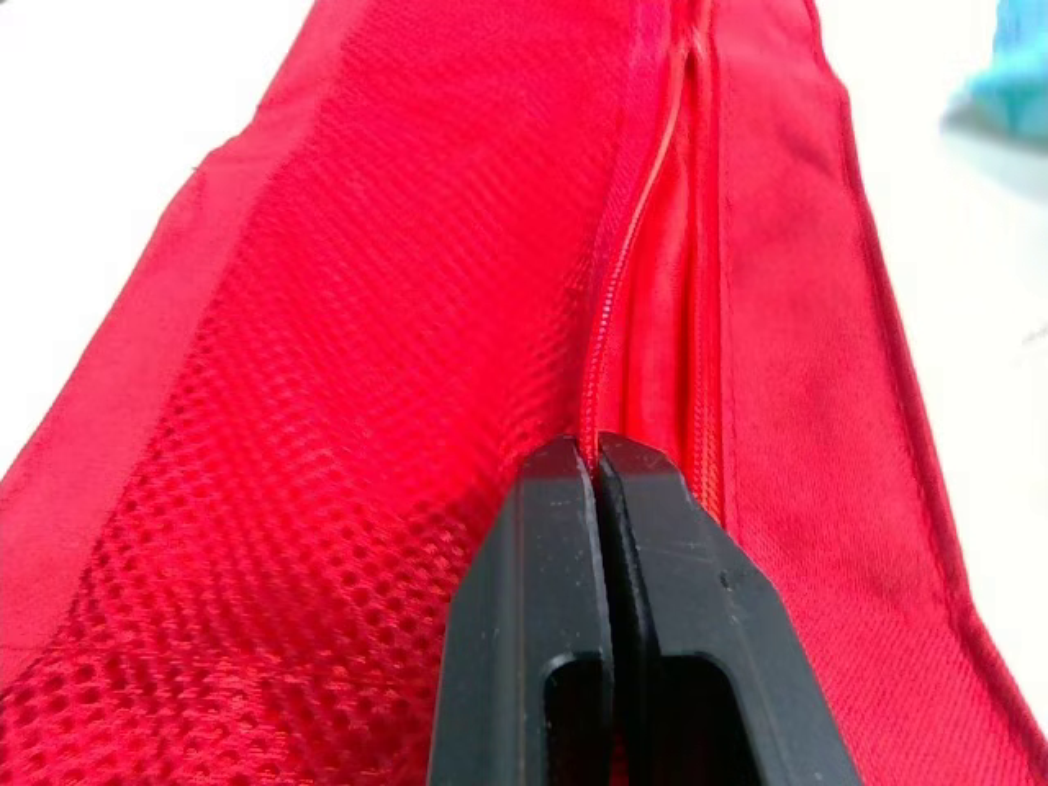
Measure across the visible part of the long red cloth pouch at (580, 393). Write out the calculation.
Actual size ≈ 17.1 cm
Endpoints: (61, 393), (917, 393)
Size in pixels = 917 − 61 = 856 px
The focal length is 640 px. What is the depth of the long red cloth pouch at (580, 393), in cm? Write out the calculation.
Depth = focal length × actual size / size in pixels = 640 × 17.1 / 856 = 12.8 cm
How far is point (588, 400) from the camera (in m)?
0.101
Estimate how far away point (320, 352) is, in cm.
12.3
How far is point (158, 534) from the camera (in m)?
0.106
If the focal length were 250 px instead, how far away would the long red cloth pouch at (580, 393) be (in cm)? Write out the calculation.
Depth = focal length × actual size / size in pixels = 250 × 17.1 / 856 = 5.0 cm
